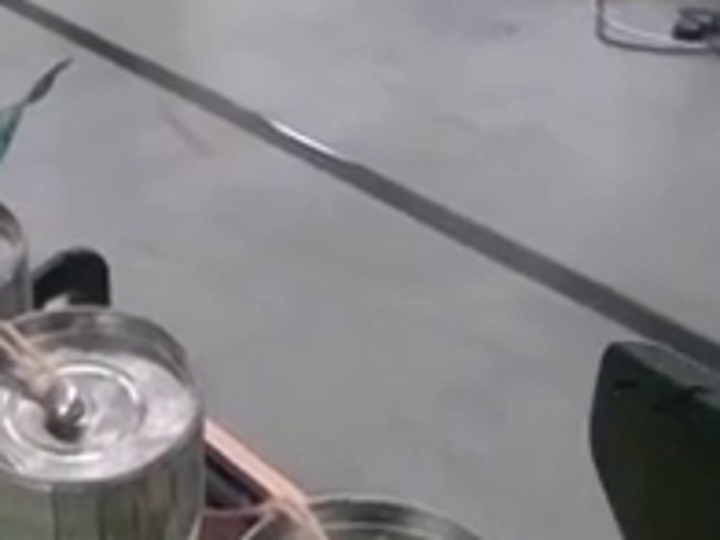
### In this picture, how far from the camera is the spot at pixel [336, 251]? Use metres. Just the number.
2.44

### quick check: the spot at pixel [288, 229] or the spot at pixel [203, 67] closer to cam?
spot at pixel [288, 229]

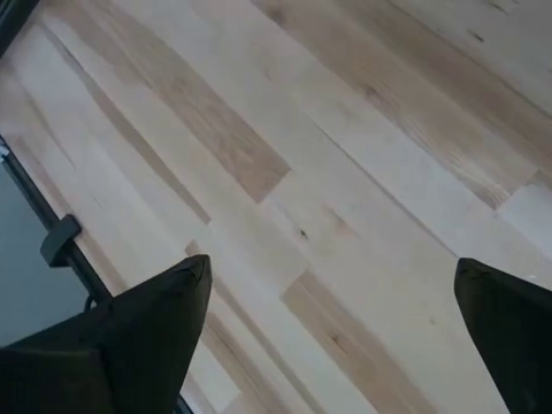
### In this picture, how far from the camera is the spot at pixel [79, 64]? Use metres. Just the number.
0.46

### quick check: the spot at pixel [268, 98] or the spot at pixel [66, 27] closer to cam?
spot at pixel [268, 98]

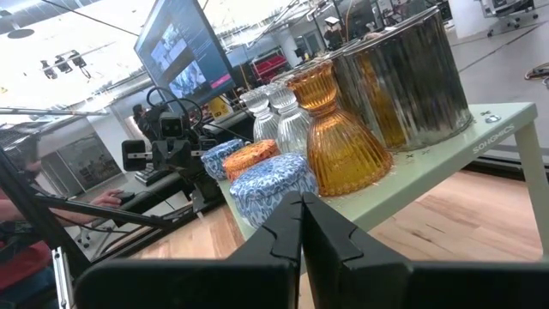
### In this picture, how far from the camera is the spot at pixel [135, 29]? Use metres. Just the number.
3.77

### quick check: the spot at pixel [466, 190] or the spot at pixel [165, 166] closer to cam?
spot at pixel [466, 190]

